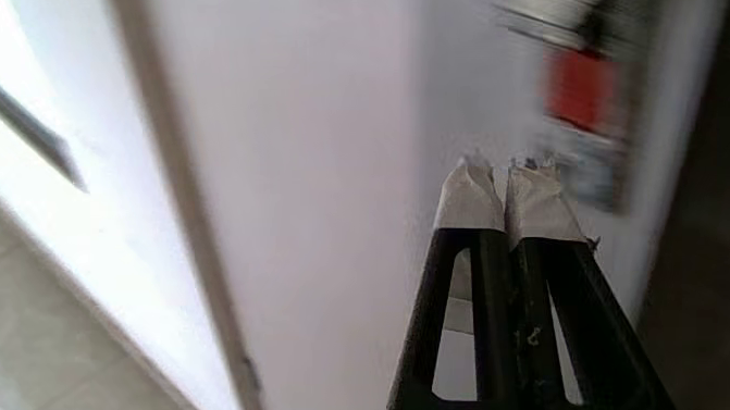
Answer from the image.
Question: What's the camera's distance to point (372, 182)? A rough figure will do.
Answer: Point (372, 182) sits about 629 mm away.

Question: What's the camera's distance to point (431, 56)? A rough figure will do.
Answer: Point (431, 56) sits about 495 mm away.

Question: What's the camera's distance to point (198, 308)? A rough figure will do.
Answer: Point (198, 308) sits about 1161 mm away.

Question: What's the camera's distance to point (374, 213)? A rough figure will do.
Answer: Point (374, 213) sits about 653 mm away.

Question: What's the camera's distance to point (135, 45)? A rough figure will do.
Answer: Point (135, 45) sits about 831 mm away.

